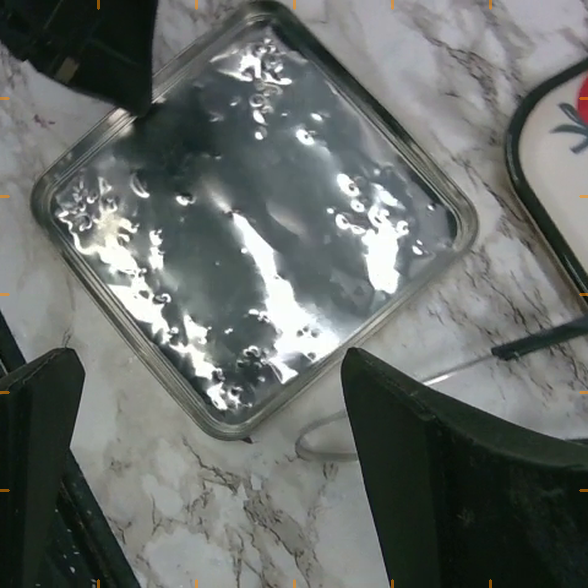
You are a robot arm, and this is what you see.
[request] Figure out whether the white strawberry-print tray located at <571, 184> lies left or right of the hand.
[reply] right
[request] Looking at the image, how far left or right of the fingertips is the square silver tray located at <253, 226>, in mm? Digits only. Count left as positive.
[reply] -22
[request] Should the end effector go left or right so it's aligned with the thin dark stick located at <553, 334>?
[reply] right
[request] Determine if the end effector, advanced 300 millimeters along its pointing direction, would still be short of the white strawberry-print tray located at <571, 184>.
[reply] no
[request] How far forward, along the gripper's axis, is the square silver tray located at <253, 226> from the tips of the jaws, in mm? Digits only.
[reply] 124
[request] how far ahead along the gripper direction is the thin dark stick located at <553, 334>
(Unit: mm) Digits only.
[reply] 48
